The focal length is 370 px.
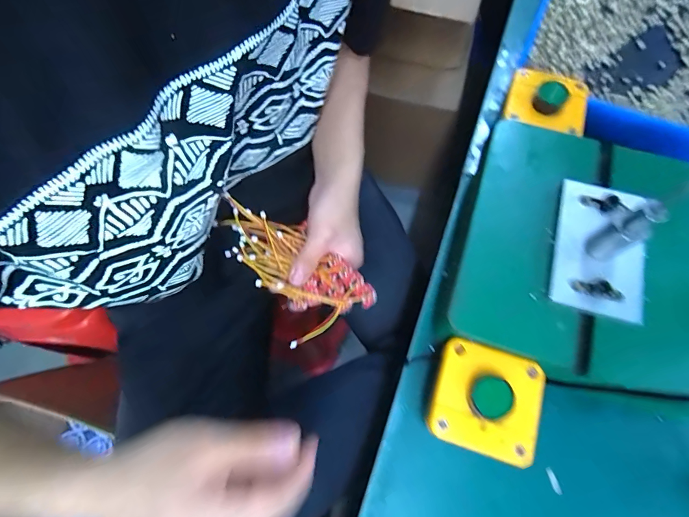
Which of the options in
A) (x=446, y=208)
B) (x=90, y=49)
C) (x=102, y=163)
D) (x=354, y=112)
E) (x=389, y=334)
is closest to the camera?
(x=90, y=49)

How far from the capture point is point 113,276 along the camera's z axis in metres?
0.293

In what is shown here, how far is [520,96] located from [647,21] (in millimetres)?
244

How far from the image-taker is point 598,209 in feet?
0.881

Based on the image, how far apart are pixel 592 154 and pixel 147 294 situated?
0.404 metres

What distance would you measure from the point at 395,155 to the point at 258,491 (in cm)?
100.8

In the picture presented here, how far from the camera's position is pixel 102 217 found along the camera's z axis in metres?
0.253

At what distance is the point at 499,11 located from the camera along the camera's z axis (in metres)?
0.740

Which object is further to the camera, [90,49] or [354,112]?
[354,112]

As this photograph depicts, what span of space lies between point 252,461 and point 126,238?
0.179m

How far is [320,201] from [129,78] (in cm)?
20.3

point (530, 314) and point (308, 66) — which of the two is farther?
point (308, 66)

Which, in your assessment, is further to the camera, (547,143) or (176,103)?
(547,143)

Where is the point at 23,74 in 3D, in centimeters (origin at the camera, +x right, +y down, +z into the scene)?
(-14.4, -8.3, 17.6)

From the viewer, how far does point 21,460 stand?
257mm

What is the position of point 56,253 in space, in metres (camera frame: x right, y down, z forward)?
(-0.186, -0.003, 0.251)

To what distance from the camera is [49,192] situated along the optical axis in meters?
0.223

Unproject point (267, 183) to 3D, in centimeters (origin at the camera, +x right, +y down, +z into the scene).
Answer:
(-9.4, -9.2, 46.2)

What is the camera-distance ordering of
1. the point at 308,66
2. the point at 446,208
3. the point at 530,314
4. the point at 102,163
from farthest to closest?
1. the point at 446,208
2. the point at 308,66
3. the point at 530,314
4. the point at 102,163

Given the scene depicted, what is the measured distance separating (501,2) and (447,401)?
811 millimetres

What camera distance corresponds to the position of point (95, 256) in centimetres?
27.1

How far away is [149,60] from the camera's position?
0.680ft

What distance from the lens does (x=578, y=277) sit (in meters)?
0.253
